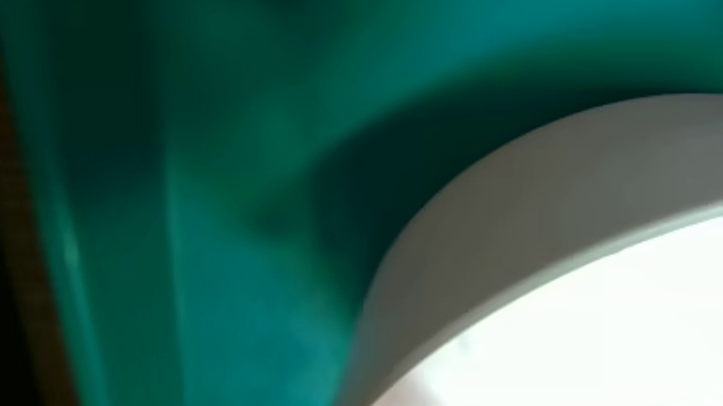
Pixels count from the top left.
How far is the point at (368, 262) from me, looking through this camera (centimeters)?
11.7 cm

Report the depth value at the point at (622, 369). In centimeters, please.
13.2 cm

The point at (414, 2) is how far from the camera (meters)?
0.092 m

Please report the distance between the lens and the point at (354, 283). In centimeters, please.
11.9 cm

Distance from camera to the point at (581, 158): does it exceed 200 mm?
no

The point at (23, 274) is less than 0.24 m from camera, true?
yes

